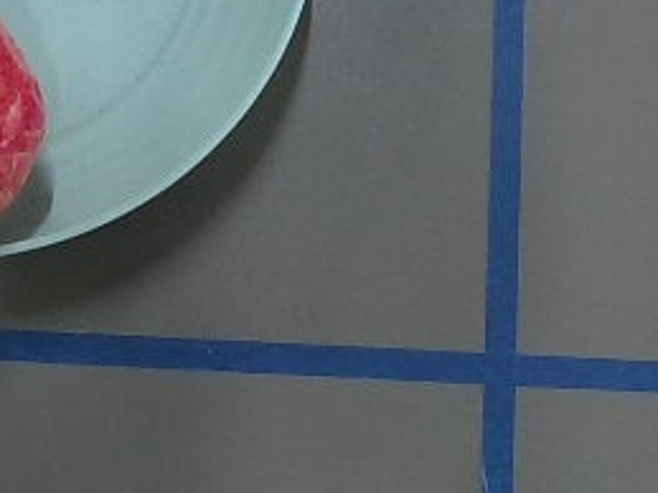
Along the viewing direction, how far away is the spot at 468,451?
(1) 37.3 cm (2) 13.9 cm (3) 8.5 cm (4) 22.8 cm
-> (1) 37.3 cm
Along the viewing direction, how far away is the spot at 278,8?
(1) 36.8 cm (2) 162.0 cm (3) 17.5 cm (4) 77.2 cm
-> (1) 36.8 cm
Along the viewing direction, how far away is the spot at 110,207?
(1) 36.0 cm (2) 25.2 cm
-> (1) 36.0 cm
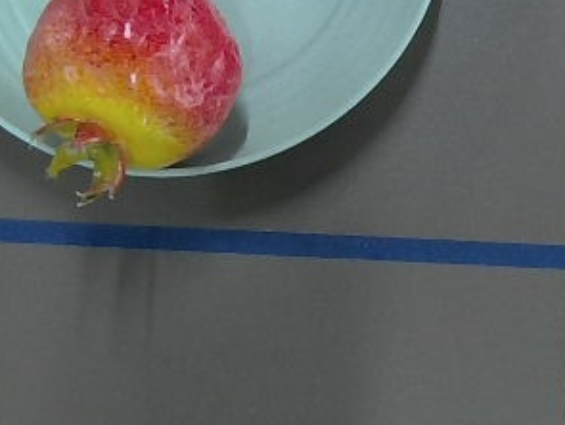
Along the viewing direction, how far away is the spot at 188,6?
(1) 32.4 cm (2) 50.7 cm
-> (1) 32.4 cm
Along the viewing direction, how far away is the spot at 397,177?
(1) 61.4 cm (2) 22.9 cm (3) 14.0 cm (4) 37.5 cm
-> (4) 37.5 cm
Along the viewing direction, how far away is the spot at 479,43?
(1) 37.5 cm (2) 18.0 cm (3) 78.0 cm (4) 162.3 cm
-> (1) 37.5 cm
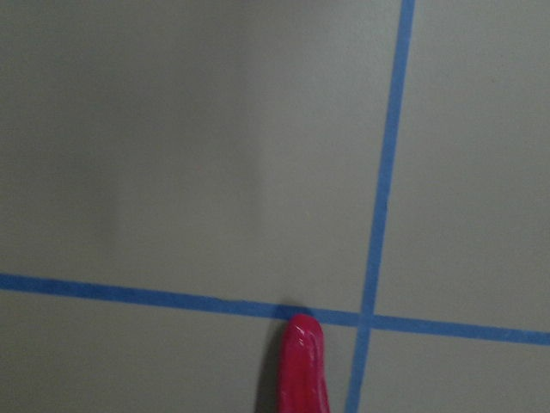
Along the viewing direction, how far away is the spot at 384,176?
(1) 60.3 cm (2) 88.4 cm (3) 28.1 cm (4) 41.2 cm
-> (3) 28.1 cm
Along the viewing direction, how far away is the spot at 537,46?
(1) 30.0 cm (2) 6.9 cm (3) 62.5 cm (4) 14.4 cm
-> (1) 30.0 cm
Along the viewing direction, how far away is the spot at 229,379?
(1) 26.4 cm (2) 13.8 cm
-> (1) 26.4 cm
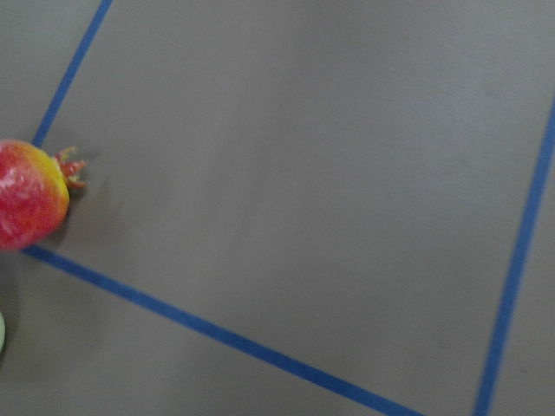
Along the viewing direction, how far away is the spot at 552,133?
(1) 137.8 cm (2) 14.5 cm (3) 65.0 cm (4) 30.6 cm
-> (4) 30.6 cm
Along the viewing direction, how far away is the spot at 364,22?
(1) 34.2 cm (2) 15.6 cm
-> (1) 34.2 cm
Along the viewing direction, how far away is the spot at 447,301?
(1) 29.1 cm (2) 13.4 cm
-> (1) 29.1 cm
